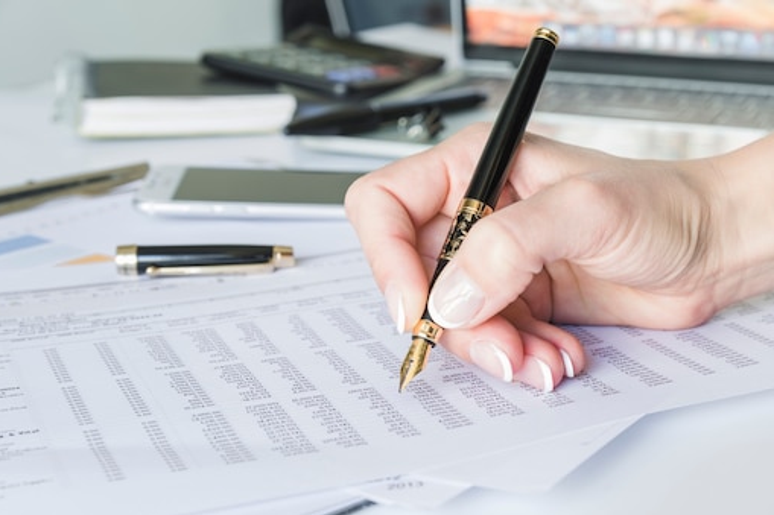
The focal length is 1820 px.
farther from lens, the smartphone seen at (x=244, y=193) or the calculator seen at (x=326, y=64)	the calculator
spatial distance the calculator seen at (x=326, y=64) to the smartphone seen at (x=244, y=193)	27.6 centimeters
